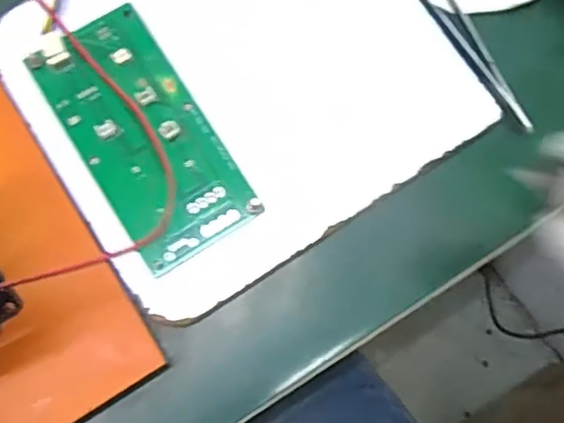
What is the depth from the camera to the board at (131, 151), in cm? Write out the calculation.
Edge pixels: (79, 29), (211, 243)
Real span parallel to the image plane ≈ 12.7 cm
Span in pixels = √((211 − 79)² + (243 − 29)²) = 251 px
Focal length ≈ 630 px
Depth = focal length × real span / span in pixels = 630 × 12.7 / 251 = 31.9 cm
